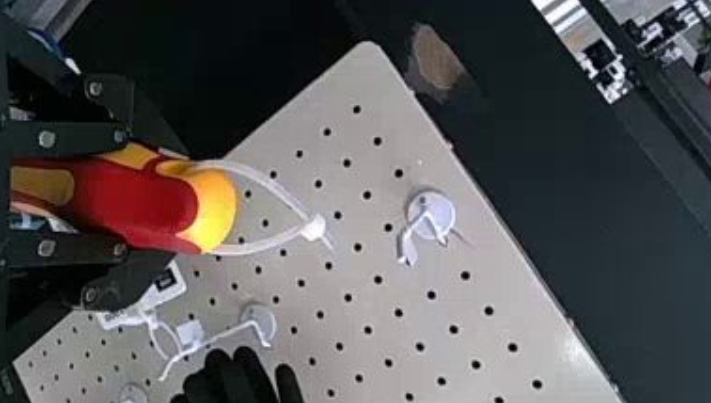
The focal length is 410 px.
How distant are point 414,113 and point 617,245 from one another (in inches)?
6.59

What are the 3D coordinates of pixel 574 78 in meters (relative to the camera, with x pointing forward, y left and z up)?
(0.281, -0.152, 0.086)

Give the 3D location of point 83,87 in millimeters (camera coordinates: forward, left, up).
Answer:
(110, 75, 31)

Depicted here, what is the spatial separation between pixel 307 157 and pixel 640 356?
0.908 feet

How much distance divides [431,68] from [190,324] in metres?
0.261

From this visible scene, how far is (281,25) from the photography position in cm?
34.9

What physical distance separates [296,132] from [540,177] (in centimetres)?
18.8

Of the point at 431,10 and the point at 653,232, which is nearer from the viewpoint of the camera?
the point at 653,232

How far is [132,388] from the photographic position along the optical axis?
0.398m

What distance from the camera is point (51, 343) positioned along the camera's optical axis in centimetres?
43.7

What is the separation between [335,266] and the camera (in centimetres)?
32.2

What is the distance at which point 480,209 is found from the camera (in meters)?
0.284

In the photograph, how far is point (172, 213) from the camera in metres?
0.116

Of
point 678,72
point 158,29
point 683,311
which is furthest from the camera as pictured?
point 678,72

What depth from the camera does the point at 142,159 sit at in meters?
0.123

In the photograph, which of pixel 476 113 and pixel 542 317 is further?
pixel 476 113

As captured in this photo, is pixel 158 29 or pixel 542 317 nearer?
pixel 542 317

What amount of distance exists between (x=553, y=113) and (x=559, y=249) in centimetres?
9.7

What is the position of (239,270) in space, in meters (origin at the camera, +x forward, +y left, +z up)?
(0.350, 0.100, -0.059)

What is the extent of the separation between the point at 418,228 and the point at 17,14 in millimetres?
311

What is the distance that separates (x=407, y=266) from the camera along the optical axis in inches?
11.95

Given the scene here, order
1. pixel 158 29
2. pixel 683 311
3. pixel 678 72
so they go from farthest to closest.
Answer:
pixel 678 72
pixel 158 29
pixel 683 311

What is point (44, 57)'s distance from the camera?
10.2 cm
